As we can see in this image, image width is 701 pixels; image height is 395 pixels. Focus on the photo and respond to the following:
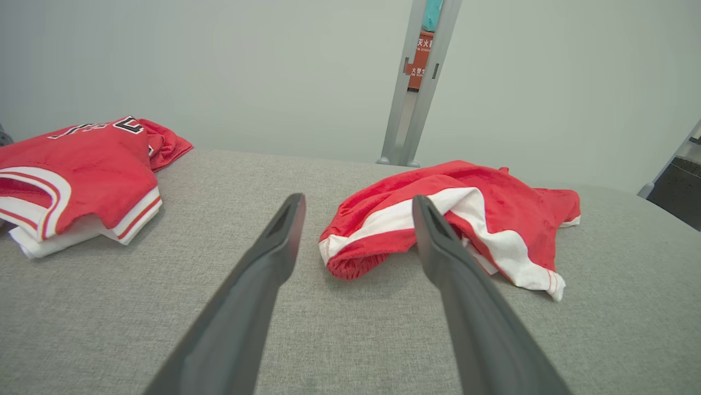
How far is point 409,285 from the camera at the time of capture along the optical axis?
23.4 centimetres

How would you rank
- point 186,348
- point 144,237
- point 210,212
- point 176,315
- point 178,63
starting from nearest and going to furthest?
point 186,348 < point 176,315 < point 144,237 < point 210,212 < point 178,63

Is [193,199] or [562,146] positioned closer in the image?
[193,199]

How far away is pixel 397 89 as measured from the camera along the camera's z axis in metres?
0.66

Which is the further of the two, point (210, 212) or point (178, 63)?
point (178, 63)

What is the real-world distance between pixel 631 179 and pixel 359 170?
107.7 cm

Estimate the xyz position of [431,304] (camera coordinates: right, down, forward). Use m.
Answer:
(0.066, 0.098, 0.220)

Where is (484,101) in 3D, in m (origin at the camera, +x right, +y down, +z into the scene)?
(0.345, -0.220, 0.686)

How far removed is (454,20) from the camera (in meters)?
0.58

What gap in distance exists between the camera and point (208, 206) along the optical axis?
0.939 feet

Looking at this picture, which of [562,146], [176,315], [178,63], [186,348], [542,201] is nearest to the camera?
[186,348]

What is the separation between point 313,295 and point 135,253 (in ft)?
0.53

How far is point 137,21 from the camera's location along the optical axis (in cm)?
53.0

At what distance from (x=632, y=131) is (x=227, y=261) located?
113.5cm

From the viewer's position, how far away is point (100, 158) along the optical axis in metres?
0.26

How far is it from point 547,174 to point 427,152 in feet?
1.36

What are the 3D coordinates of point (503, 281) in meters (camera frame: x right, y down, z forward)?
(0.145, 0.090, 0.251)

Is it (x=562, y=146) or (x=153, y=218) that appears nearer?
(x=153, y=218)

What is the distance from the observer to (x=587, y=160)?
0.82 meters

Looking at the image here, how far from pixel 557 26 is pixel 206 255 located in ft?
2.73

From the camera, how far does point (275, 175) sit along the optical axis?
0.36m

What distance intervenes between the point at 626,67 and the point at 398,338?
3.080ft

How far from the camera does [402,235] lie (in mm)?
200
